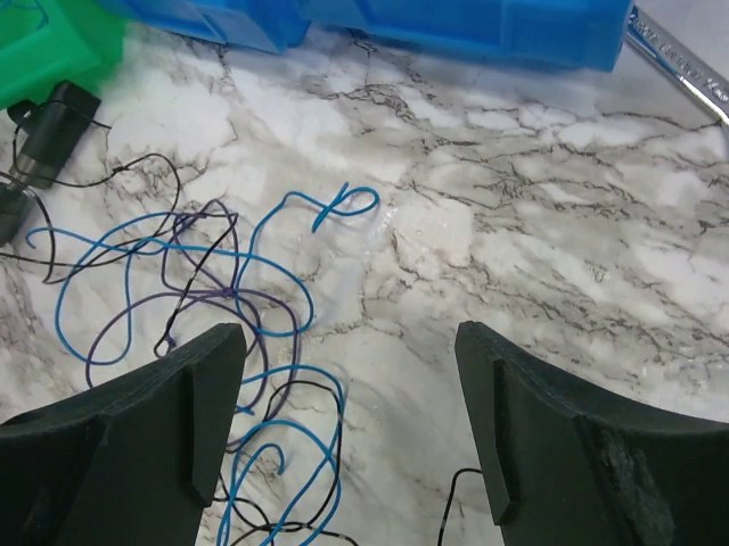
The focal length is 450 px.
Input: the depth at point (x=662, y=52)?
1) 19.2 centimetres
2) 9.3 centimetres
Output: 1
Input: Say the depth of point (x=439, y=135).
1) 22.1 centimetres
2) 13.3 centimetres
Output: 1
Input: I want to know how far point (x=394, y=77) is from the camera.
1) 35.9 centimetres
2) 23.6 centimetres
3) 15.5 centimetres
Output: 2
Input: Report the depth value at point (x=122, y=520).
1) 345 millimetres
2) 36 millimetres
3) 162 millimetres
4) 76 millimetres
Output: 4
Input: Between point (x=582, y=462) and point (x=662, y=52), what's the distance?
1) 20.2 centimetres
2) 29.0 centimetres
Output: 1
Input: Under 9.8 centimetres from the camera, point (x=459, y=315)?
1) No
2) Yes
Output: 1
